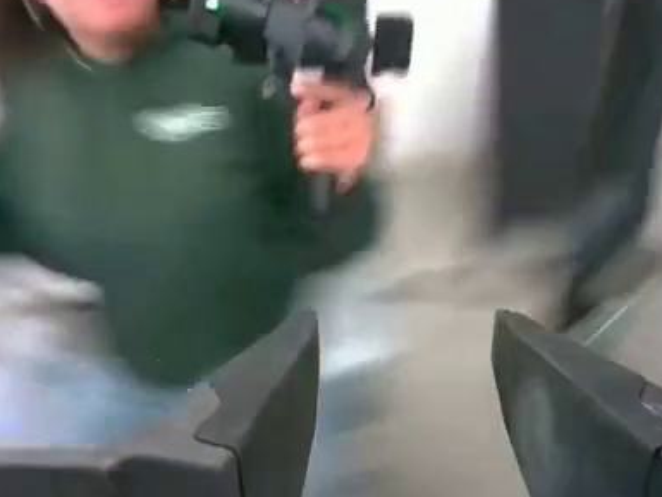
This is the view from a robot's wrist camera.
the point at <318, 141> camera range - 401 millimetres
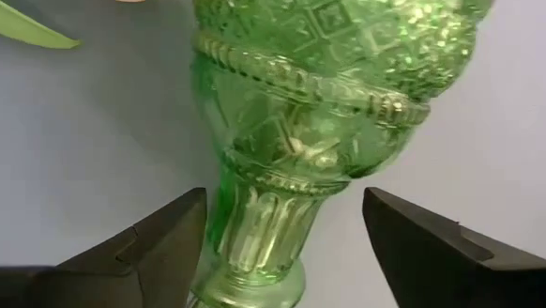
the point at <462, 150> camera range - 153 millimetres
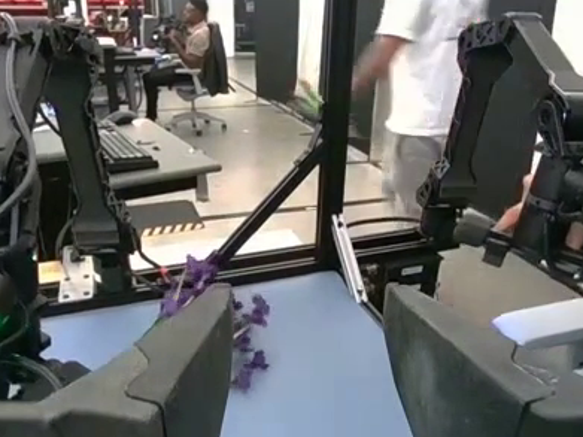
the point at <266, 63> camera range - 5049 millimetres
